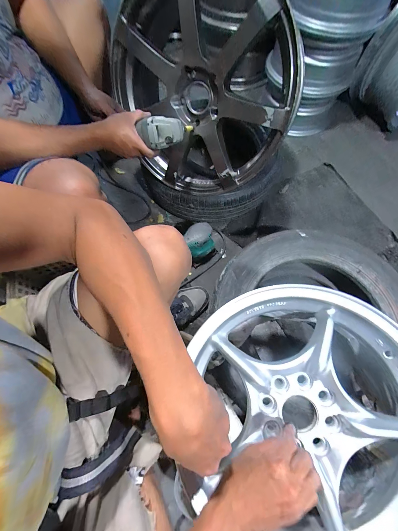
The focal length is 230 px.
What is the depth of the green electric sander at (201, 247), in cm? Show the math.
Opposite edges: (194, 223), (207, 258)
Real size ≈ 12.6 cm
Size in the image = √((207 − 194)² + (258 − 223)²) = 37 px
Distance = focal length × real size ÷ size in the image = 230 × 12.6 ÷ 37 = 78.3 cm
